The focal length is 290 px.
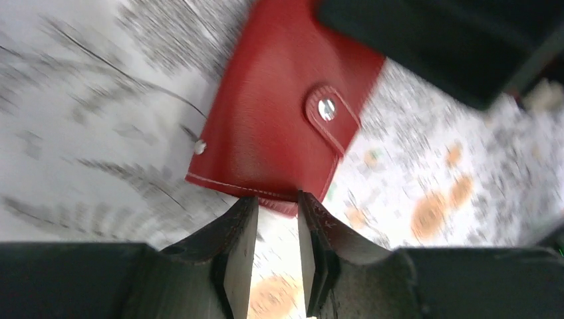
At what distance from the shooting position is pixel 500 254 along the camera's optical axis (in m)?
0.033

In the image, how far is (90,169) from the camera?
4.70 inches

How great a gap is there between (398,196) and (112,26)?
0.654 feet

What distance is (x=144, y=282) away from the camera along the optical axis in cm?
3.4

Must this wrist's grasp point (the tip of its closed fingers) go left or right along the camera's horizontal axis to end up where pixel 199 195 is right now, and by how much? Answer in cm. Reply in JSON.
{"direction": "left", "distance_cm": 4.0}

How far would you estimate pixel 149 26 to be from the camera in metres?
0.118

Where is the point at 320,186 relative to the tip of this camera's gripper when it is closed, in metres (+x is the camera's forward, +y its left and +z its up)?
(0.005, -0.022, 0.006)

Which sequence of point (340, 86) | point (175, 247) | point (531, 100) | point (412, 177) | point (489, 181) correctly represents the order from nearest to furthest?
point (175, 247) < point (531, 100) < point (340, 86) < point (412, 177) < point (489, 181)

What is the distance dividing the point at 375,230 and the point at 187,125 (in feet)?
0.494

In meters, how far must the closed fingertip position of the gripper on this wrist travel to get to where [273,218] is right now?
0.022

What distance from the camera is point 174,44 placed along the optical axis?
4.86 inches

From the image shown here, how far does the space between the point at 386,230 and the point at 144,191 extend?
167mm

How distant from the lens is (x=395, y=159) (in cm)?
20.1

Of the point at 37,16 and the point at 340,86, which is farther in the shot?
the point at 340,86

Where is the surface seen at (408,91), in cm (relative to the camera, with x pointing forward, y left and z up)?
(19.3, -8.4, 4.8)

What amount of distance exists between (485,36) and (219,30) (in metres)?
0.105

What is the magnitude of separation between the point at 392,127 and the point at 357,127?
0.053m

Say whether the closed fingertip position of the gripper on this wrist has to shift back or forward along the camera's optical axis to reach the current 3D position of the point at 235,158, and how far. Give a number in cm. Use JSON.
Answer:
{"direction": "back", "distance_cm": 1.9}

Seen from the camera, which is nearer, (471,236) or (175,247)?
(175,247)

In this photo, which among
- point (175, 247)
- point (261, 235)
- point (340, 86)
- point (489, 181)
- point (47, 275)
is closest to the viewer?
point (47, 275)

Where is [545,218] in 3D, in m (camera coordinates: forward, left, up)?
(0.340, -0.315, -0.067)

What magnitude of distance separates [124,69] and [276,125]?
0.068 metres

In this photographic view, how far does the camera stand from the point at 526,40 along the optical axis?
8.9 centimetres

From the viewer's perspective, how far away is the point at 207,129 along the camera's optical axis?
12.7 cm

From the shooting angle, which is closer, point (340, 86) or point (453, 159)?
point (340, 86)

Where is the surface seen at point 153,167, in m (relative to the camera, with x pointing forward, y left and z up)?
(0.131, 0.059, -0.002)

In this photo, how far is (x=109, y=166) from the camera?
12.2 cm
